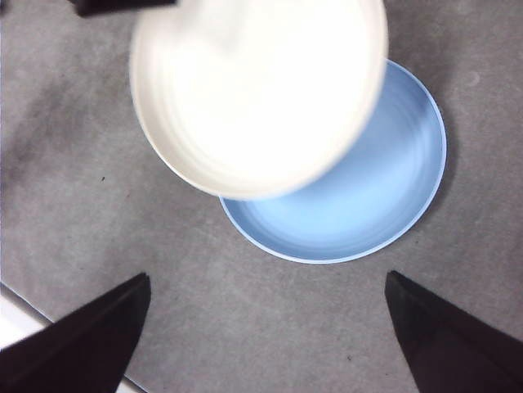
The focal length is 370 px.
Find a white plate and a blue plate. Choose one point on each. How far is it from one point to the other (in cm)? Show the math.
White plate: at (257, 94), depth ≈ 27.6 cm
Blue plate: at (368, 192), depth ≈ 31.7 cm
Difference in the image plane ≈ 11.9 cm
Depth difference = 31.7 - 27.6 = 4.1 cm
Distance = sqrt(difference in the image plane^2 + depth difference^2) = sqrt(11.9^2 + 4.1^2) = 12.6 cm
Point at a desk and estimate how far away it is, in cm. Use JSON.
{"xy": [270, 327], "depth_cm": 31.0}
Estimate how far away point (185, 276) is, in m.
0.348
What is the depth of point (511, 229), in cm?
28.1
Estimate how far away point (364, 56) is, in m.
0.248
